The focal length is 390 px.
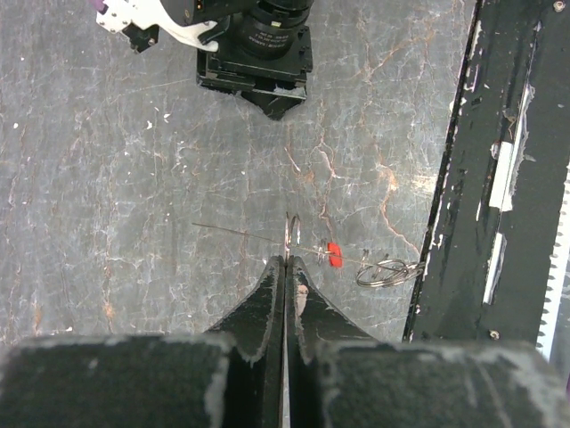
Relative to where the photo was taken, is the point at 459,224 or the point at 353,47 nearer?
the point at 459,224

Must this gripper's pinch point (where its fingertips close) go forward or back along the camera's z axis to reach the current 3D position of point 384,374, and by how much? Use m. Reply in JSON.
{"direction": "back", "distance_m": 0.118}

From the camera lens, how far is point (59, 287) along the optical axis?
476mm

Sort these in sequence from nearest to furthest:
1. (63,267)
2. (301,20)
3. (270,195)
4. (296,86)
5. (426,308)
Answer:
(301,20), (296,86), (426,308), (270,195), (63,267)

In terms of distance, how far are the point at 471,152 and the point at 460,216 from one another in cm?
6.9

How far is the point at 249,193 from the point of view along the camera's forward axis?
44.3 centimetres

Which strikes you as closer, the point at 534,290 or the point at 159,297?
the point at 534,290

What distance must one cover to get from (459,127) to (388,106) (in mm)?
78

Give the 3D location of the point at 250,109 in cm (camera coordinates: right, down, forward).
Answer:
(-4.1, -12.4, 45.8)

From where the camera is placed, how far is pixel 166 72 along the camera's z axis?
48.9cm

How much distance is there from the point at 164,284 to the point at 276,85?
259 mm

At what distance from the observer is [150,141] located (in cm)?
48.0

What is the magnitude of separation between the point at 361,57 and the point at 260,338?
427mm

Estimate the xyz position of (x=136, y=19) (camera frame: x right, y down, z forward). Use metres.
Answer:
(-0.110, -0.144, 0.285)

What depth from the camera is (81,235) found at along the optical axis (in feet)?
1.575

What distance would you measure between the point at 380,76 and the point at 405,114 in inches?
2.11

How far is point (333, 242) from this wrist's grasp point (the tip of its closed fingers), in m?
0.272

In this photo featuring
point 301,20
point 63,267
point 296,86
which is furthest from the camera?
point 63,267

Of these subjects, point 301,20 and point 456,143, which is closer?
point 301,20

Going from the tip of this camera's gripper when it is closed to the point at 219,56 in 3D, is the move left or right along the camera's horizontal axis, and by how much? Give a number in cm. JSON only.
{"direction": "left", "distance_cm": 5.3}

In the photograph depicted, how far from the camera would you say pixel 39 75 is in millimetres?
530

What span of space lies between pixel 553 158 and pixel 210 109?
37.8 centimetres

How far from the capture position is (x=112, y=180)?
1.583 feet

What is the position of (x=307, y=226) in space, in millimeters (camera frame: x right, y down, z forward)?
(25, 14, 424)

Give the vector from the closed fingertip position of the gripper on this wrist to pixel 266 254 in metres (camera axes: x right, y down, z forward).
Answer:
(-0.021, 0.026, 0.280)

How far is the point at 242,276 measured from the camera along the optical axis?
0.430 m

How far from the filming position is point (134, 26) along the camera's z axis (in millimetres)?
290
